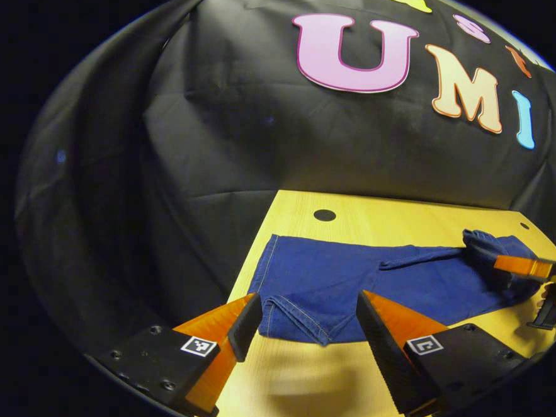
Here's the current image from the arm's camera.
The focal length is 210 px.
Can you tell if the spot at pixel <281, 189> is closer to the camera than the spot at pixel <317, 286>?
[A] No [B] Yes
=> [A]
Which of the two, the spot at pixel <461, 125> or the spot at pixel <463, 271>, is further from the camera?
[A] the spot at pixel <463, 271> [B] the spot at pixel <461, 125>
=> [B]
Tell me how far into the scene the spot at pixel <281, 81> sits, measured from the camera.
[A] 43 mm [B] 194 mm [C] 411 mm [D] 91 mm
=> [C]
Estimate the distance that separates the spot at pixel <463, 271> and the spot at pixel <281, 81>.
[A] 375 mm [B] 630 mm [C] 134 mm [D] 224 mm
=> [B]
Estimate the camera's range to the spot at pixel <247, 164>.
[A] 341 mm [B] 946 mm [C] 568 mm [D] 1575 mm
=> [C]
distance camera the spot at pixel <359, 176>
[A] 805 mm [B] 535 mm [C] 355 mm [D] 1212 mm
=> [B]
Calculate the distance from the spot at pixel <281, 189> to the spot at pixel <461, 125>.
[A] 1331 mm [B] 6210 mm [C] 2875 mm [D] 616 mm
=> [D]
